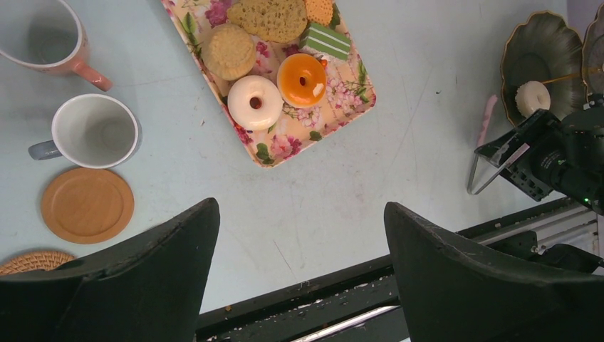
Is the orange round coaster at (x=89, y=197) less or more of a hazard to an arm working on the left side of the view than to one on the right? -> more
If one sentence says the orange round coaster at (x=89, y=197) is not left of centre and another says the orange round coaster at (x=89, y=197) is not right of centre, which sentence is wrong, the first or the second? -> the first
